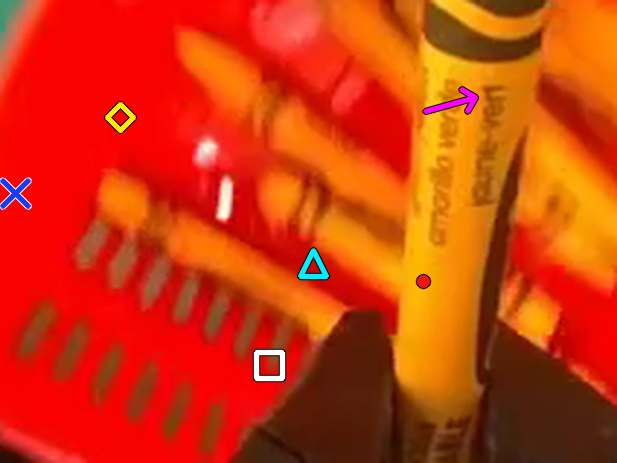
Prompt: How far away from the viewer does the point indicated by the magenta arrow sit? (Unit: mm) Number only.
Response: 66

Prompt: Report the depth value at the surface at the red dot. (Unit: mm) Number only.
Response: 77

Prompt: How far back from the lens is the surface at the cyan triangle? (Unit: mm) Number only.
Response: 186

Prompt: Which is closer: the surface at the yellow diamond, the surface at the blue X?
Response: surface at the blue X

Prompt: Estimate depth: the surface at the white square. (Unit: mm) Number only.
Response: 184

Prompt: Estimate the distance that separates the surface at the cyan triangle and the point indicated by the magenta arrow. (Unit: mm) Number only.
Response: 121

